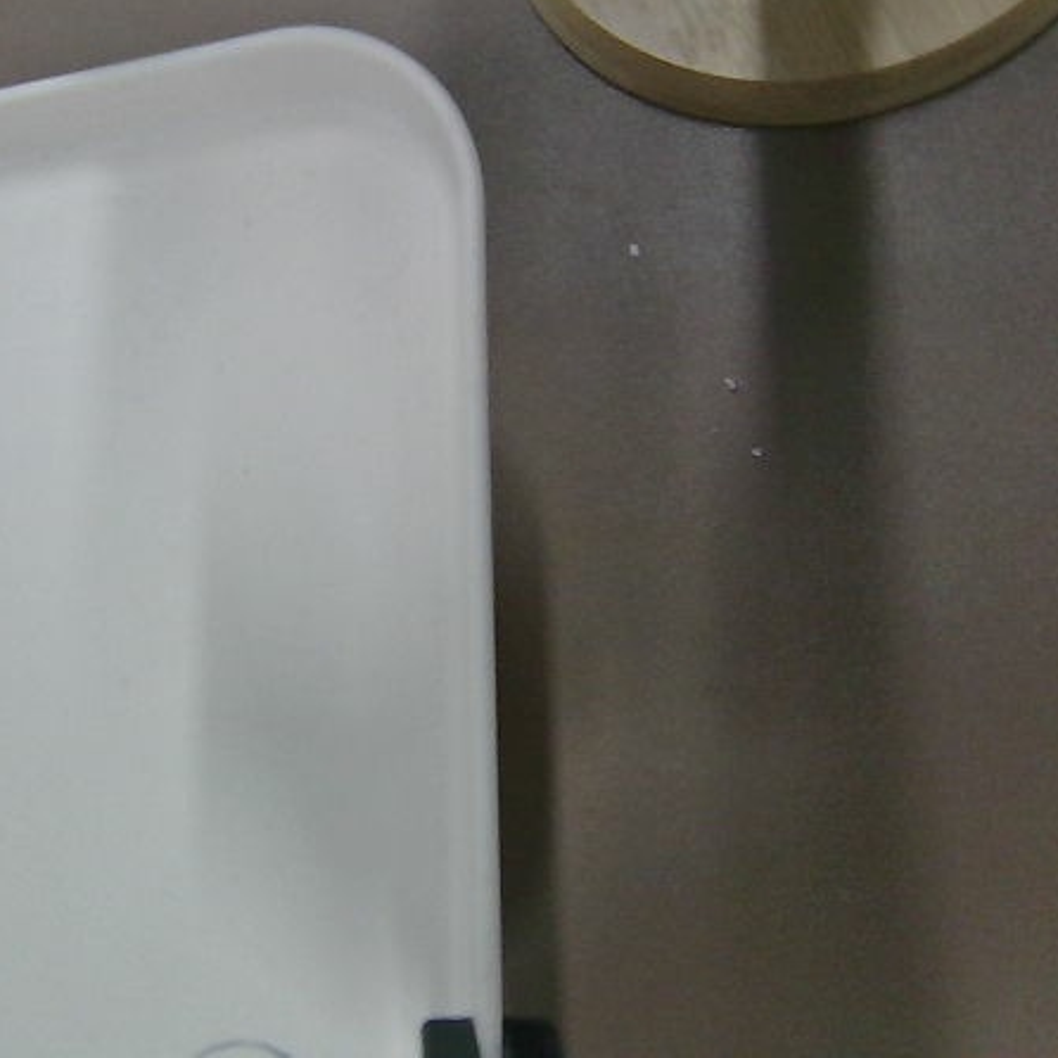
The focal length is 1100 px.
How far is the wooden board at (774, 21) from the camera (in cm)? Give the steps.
Physical span ~ 11.4 cm
Edges: (546, 21), (1052, 21)
Span in pixels = 1052 - 546 = 506 px
Distance = focal length * physical span / span in pixels = 1100 * 11.4 / 506 = 24.8 cm
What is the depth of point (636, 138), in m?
0.272
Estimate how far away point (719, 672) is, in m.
0.247
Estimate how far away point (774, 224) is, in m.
0.259
